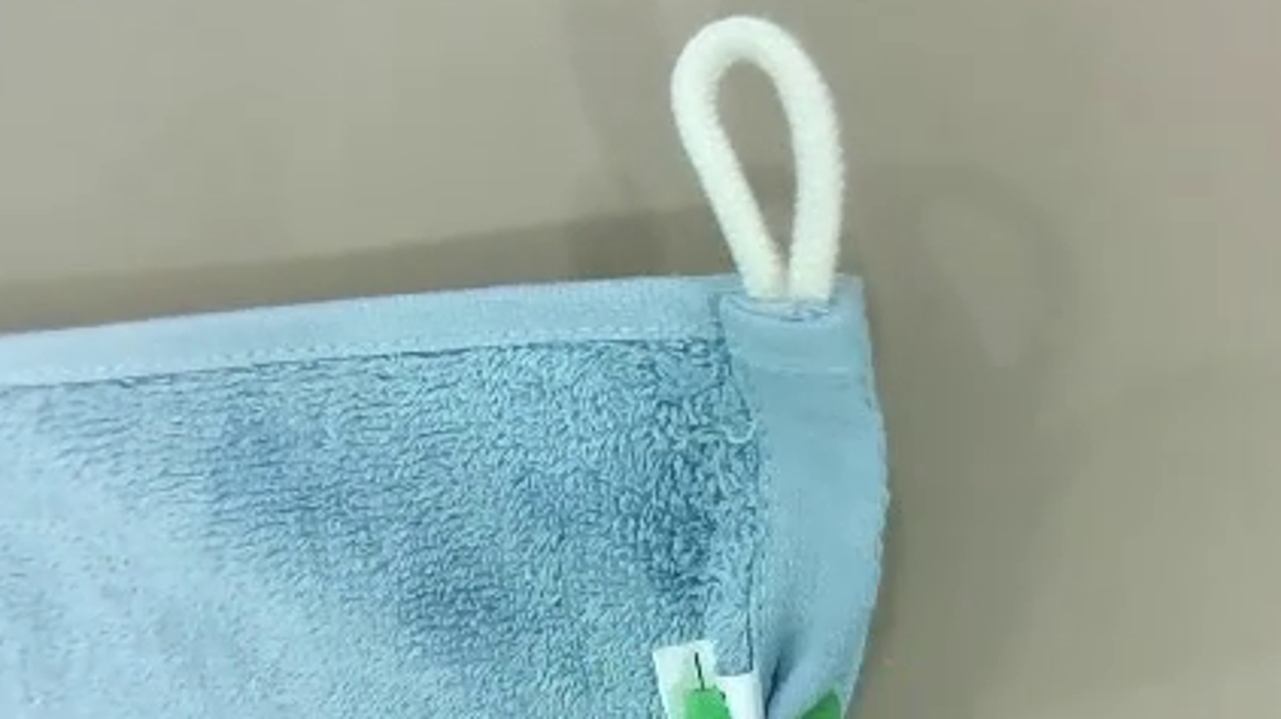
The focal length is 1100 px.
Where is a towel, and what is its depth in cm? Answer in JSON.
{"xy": [217, 644], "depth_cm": 14.6}
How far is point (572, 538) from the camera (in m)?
0.139
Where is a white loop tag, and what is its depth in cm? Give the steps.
Pixel: (802, 274)
Opposite edges: (706, 189), (836, 132)
Span in pixels = √((836 − 706)² + (189 − 132)²) = 142 px
Real span ≈ 1.7 cm
Depth = focal length × real span / span in pixels = 1100 × 1.7 / 142 = 13.2 cm
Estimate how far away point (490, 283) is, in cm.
14.5
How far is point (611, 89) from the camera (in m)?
0.138
